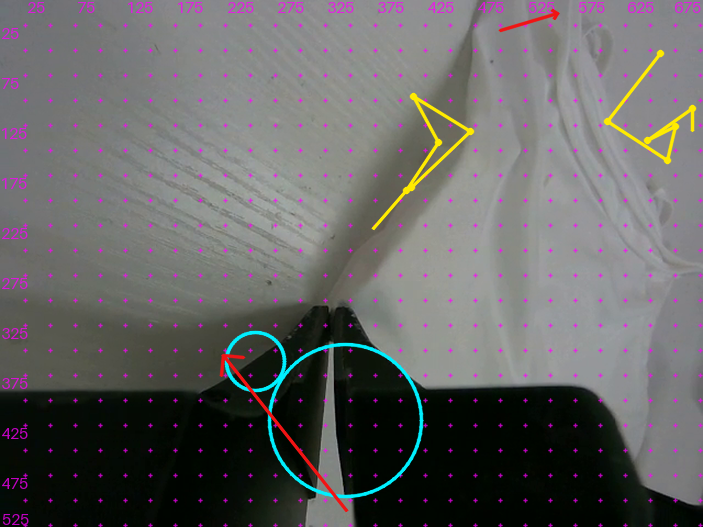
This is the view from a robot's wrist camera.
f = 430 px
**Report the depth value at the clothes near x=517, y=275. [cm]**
22.7 cm

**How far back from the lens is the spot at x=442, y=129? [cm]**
17.9 cm

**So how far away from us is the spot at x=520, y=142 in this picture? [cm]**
21.2 cm

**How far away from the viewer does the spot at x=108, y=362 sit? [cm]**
11.4 cm

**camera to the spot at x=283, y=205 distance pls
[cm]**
13.9 cm

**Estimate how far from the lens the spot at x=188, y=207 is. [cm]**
12.1 cm

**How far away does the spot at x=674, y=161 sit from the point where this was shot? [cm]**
34.9 cm

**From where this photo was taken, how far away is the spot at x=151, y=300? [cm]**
11.8 cm

